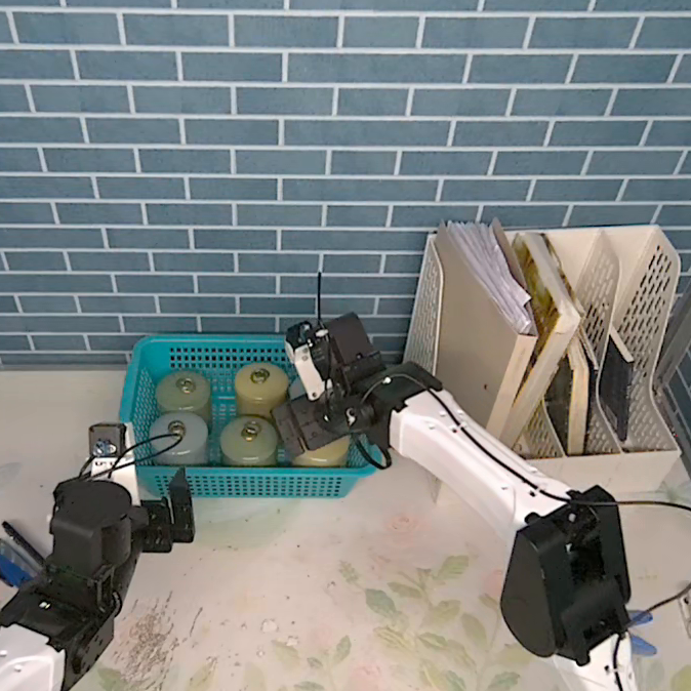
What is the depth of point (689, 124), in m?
0.959
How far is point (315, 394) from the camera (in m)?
0.916
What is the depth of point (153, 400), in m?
1.092
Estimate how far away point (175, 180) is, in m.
1.014
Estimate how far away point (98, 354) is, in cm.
125.1
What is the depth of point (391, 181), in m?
1.009
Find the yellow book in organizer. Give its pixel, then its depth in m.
(545, 316), 0.944 m
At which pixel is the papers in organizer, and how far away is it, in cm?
(483, 249), 96.3 cm
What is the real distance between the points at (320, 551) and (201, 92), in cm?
60.3
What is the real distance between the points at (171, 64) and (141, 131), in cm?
9.7
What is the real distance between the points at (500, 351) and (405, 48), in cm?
36.8
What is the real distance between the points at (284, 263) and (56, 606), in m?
0.653
